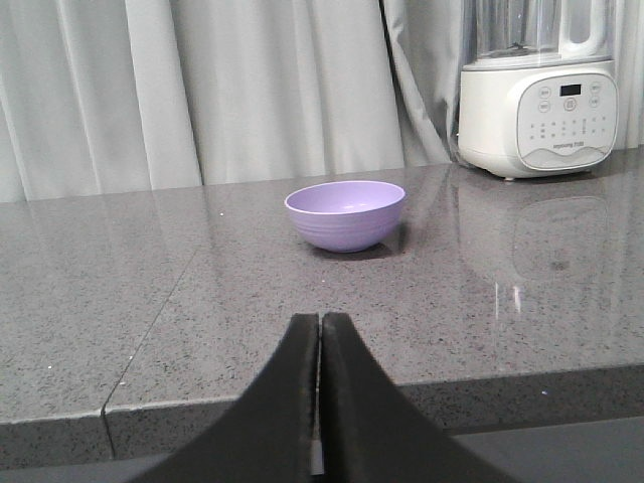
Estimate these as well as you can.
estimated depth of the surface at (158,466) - 6.1 cm.
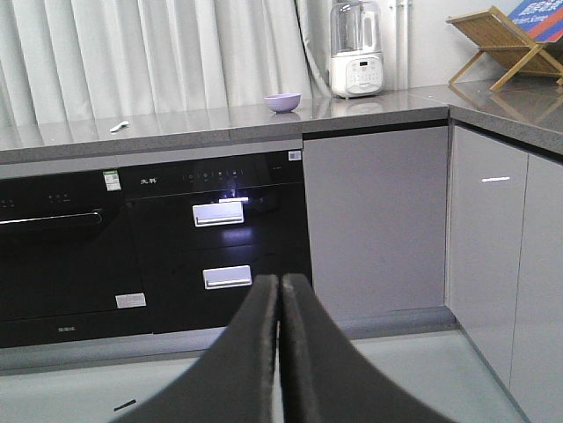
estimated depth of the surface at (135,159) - 137.2 cm.
